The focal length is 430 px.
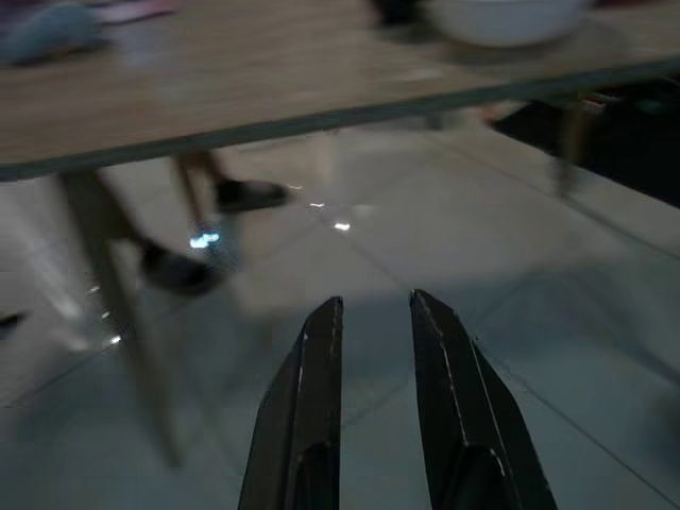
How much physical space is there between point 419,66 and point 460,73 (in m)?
0.039

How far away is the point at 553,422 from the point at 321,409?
895 millimetres

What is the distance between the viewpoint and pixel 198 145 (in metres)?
0.325

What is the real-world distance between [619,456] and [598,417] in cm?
7.0

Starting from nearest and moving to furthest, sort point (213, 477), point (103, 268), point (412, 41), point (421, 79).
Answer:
point (421, 79)
point (412, 41)
point (103, 268)
point (213, 477)

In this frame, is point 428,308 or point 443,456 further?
point 428,308

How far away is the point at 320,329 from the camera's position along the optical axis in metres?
0.090

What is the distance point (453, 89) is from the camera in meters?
0.328

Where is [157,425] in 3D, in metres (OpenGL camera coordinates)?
(-0.314, -0.289, -0.728)

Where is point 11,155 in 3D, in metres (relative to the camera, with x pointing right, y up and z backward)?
(-0.249, 0.074, -0.322)

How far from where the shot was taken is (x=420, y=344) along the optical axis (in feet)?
0.321

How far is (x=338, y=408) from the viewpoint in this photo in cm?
7.4

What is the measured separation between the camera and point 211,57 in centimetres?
43.3

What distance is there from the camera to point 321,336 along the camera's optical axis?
8.8cm

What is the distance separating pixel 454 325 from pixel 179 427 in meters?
0.916

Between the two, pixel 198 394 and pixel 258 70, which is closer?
pixel 258 70

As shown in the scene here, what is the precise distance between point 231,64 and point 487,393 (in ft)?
1.380

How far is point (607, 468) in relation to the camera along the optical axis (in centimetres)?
76.5

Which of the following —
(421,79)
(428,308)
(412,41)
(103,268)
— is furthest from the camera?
(103,268)

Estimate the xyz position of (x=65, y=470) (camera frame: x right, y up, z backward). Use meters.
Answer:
(-0.534, -0.414, -0.827)

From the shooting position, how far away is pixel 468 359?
0.080m

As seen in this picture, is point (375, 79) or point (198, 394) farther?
point (198, 394)
